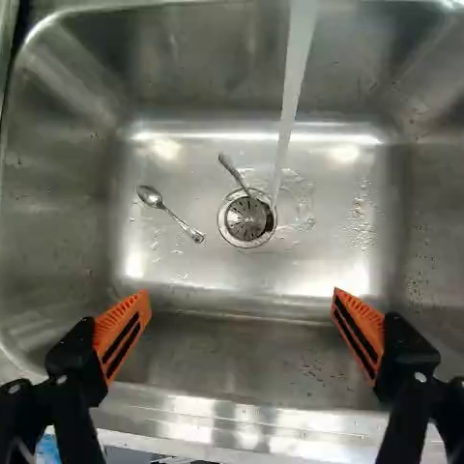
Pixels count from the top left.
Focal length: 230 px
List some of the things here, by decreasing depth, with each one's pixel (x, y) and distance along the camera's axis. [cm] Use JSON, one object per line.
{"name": "metal spoon", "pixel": [148, 194], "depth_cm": 44.2}
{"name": "sink drain strainer", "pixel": [245, 221], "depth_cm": 43.9}
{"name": "metal spoon", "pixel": [223, 159], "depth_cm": 43.2}

